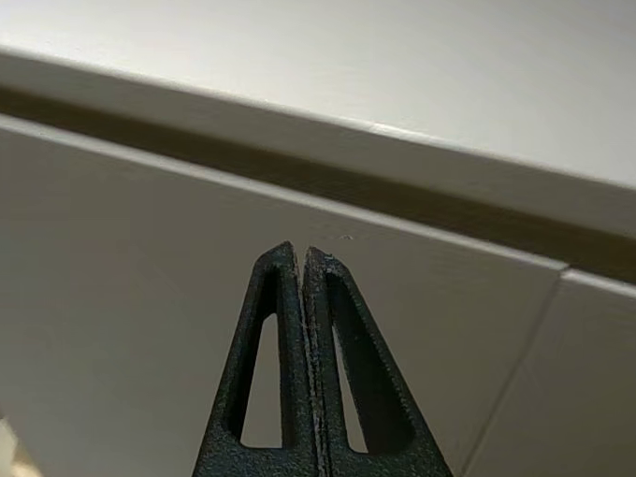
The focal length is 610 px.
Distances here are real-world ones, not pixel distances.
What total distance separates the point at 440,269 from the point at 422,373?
3.19 inches

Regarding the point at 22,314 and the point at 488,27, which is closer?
the point at 488,27

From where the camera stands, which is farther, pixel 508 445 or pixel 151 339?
pixel 151 339

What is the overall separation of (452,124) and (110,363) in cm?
34.7

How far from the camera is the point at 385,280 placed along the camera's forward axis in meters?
0.324

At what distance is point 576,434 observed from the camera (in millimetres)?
346

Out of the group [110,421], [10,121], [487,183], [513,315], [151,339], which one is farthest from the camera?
[110,421]

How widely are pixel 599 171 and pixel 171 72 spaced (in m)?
0.199

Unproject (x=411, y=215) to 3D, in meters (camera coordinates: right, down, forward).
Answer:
(0.044, -0.010, 0.300)

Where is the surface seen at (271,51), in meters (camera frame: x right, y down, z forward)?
(-0.025, -0.095, 0.320)

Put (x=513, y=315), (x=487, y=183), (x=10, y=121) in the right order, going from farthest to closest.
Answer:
(x=10, y=121), (x=513, y=315), (x=487, y=183)

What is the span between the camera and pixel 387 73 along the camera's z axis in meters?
0.308

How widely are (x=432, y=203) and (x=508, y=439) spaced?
16.7 cm

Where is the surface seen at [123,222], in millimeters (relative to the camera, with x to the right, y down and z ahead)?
(-120, -10, 367)

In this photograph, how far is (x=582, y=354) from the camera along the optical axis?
0.309 metres

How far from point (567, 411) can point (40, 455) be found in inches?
24.99

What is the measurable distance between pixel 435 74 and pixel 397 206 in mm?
67

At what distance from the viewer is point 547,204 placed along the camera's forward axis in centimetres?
27.0

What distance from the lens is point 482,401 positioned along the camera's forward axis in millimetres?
355

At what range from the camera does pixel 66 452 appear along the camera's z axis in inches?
26.24

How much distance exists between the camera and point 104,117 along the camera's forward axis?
1.082ft

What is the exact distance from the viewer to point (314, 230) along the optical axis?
31.9cm
